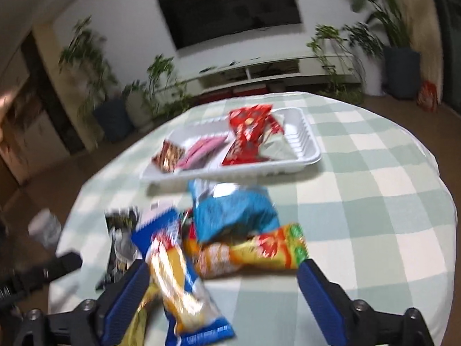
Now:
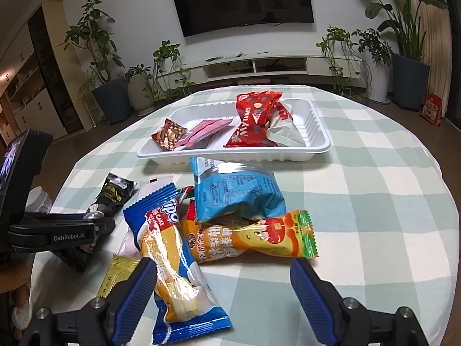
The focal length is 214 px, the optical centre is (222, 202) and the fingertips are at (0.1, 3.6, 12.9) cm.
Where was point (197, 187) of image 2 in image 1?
[196, 210]
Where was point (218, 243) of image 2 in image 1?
[218, 260]
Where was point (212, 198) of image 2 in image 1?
[210, 220]
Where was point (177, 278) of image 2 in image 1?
[184, 294]
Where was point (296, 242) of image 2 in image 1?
[289, 254]
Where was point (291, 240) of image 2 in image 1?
[284, 253]
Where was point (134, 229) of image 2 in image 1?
[142, 252]
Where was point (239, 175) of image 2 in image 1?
[232, 196]
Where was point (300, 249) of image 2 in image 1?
[293, 260]
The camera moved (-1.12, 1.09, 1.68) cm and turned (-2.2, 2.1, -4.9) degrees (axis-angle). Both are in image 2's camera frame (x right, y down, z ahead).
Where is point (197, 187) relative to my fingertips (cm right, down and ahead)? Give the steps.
Same point in image 1: (196, 210)
Lens distortion: small
Without the rotation = (196, 210) rotated by (2.2, -2.1, 4.9) degrees = (188, 199)
Disparity in y = 199 - 187 = 12 px
Pixels from centre = 199 - 202 = -3 px
Depth = (focal length * move down - pixels from centre * move ahead) / disparity = (214 * 1.09 - (-3) * 1.68) / 12 = (233.26 - (-5.04)) / 12 = 238.3 / 12 = 19.9 cm
Right of the camera = (x - centre x) * depth / focal length = (197 - 222) * 19.9 / 214 = -2.3 cm
Down from the camera = (y - centre y) * depth / focal length = (187 - 202) * 19.9 / 214 = -1.4 cm
Offset = (right, down, depth) - fingertips = (-2.3, -1.4, 19.9) - (0.1, 3.6, 12.9) = (-2.4, -5.0, 7.0) cm
Between the fingers? no
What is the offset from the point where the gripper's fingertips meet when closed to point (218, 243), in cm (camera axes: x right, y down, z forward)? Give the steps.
Same point in image 1: (218, 260)
Lens distortion: small
Without the rotation = (218, 260) rotated by (2.2, -2.1, 4.9) degrees = (206, 250)
Disparity in x = 206 - 218 = -12 px
Pixels from centre = 206 - 222 = -16 px
Depth = (focal length * move right - pixels from centre * move ahead) / disparity = (214 * (-1.12) - (-16) * 1.68) / (-12) = (-239.68 - (-26.88)) / (-12) = -212.8 / (-12) = 17.7 cm
Right of the camera = (x - centre x) * depth / focal length = (218 - 222) * 17.7 / 214 = -0.3 cm
Down from the camera = (y - centre y) * depth / focal length = (243 - 202) * 17.7 / 214 = 3.4 cm
Offset = (right, down, depth) - fingertips = (-0.3, 3.4, 17.7) - (0.1, 3.6, 12.9) = (-0.4, -0.2, 4.8) cm
Between the fingers? no
